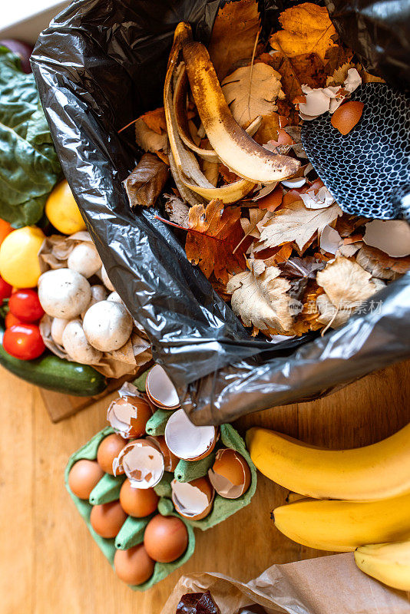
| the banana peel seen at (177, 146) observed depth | 25 inches |
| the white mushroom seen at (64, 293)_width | 2 inches |
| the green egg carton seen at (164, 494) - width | 6 inches |
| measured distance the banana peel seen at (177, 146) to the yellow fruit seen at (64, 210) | 6 inches |
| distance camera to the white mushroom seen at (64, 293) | 27 inches |
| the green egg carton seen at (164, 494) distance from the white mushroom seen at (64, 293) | 9 inches |
